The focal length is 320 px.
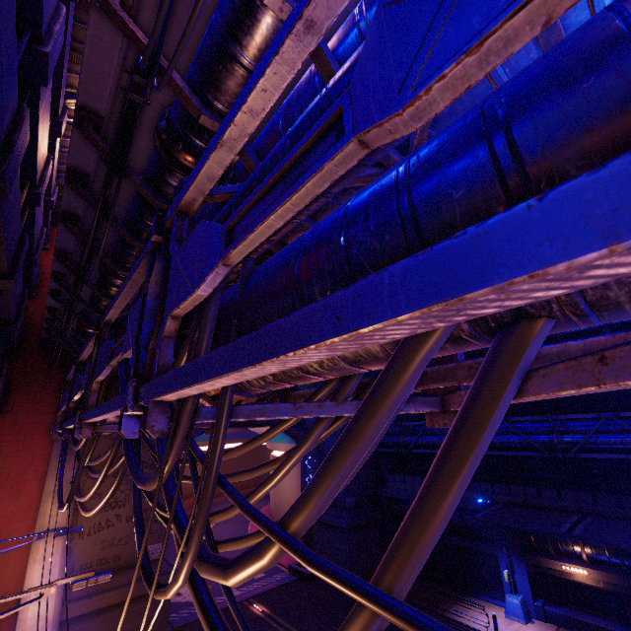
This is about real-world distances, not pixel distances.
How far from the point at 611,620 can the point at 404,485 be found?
1213 cm

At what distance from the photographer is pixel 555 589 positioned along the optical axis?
1773 centimetres

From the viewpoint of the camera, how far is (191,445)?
3.65m

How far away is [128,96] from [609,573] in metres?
26.1

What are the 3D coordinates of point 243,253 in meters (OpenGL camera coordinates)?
(-0.57, 0.48, -2.47)

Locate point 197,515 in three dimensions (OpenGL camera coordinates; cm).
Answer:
(-107, -181, -286)

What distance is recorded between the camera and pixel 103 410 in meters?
4.85

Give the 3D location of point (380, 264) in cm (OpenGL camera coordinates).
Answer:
(37, 29, -180)

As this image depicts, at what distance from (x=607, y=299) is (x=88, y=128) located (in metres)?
6.50

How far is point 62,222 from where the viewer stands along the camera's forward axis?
6.96 m

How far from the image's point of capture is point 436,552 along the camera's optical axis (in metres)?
22.8

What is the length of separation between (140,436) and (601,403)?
33218mm

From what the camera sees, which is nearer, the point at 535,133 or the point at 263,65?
the point at 535,133

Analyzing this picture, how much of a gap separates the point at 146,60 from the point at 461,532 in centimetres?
2923

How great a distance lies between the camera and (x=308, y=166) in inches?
73.6

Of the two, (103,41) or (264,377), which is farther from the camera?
(103,41)

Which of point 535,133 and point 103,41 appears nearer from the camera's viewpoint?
point 535,133

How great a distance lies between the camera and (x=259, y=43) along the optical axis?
327 cm

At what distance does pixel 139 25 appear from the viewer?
3.88m

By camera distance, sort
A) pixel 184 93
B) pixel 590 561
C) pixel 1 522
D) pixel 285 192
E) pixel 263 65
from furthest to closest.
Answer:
pixel 590 561 → pixel 1 522 → pixel 184 93 → pixel 263 65 → pixel 285 192

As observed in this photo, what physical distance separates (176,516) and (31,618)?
13.0 meters

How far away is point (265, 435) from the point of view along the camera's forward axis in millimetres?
3898

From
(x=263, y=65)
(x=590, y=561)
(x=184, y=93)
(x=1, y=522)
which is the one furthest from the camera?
(x=590, y=561)
